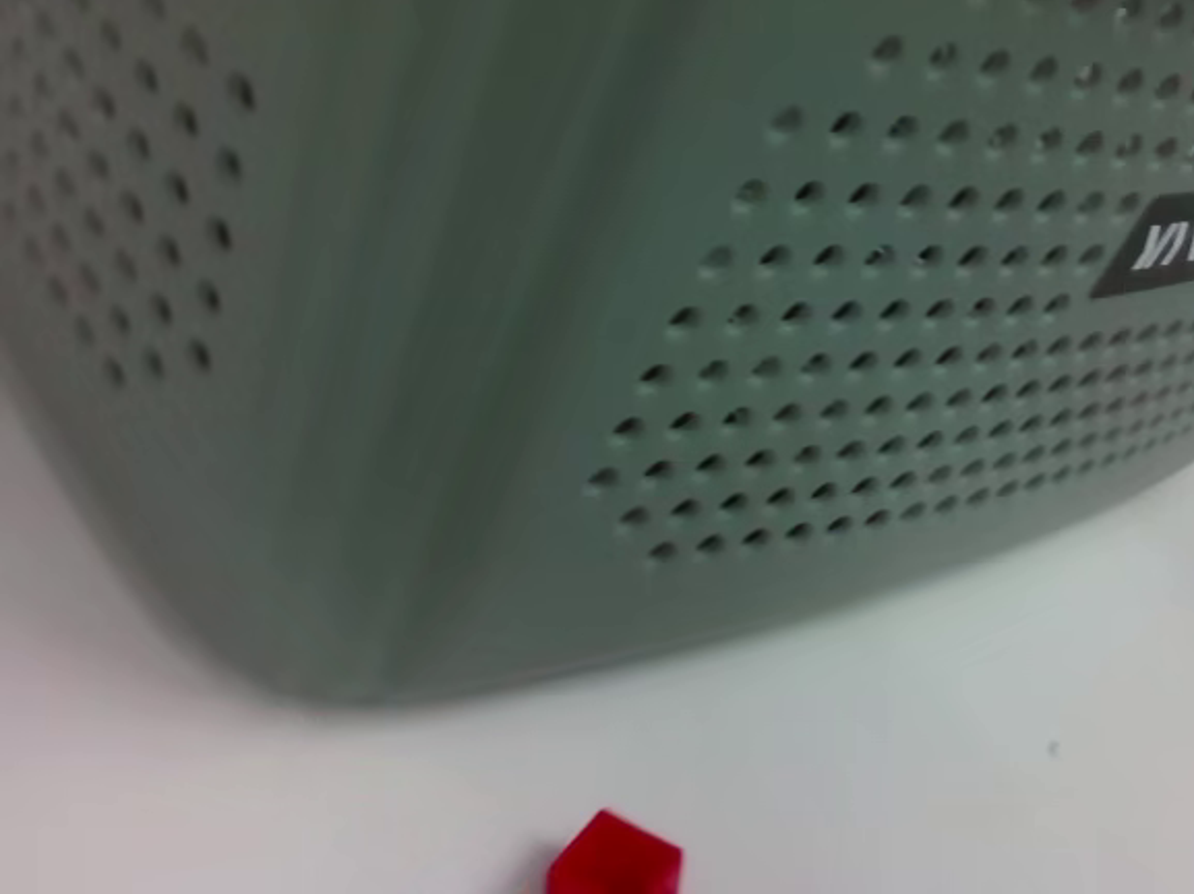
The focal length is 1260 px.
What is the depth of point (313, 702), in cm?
20.5
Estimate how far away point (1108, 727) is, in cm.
28.5
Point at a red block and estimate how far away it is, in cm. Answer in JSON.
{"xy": [615, 859], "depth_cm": 19.6}
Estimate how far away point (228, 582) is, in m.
0.190
